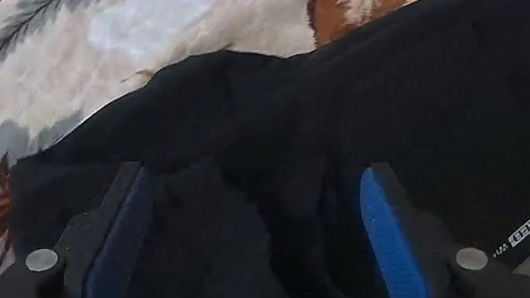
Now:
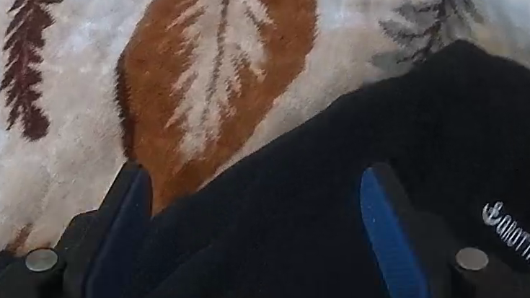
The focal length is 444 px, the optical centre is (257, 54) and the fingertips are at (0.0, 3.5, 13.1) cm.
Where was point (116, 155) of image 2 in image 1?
[303, 12]
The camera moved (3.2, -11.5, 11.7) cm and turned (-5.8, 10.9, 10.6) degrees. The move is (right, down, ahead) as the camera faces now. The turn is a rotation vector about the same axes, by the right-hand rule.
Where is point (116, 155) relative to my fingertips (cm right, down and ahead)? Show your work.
In image 1: (303, 12)
Lens distortion: small
Without the rotation = (303, 12) rotated by (5.8, -10.9, -10.6) degrees = (206, -34)
Disparity in y = -34 − 155 = -189 px
Pixels from centre = -34 − 54 = -88 px
Depth = (focal length × move down − pixels from centre × move ahead) ÷ disparity = (444 × (-11.5) − (-88) × 11.7) ÷ (-189) = (-5106 − (-1029.6)) ÷ (-189) = -4076.4 ÷ (-189) = 21.6 cm
Right of the camera ≈ -7.2 cm
Down from the camera ≈ 5.2 cm
Offset = (right, down, depth) − fingertips = (-7.2, 5.2, 21.6) − (0.0, 3.5, 13.1) = (-7.2, 1.7, 8.5) cm
Would closing now pinch that exact spot? no
